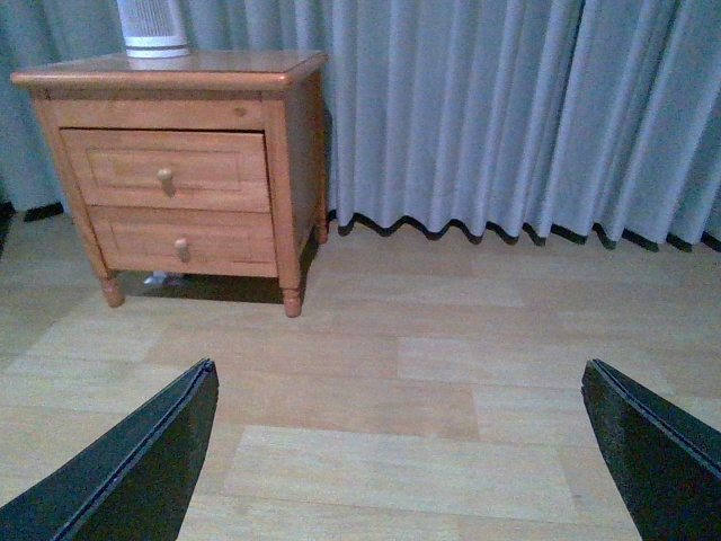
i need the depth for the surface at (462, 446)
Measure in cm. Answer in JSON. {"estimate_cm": 71.0}
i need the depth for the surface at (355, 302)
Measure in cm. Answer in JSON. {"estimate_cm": 106.0}
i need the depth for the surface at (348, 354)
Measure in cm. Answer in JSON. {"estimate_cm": 90.5}
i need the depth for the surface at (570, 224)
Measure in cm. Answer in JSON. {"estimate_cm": 119.3}
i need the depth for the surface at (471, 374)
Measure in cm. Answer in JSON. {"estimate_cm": 85.3}
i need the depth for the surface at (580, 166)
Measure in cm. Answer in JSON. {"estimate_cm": 110.0}
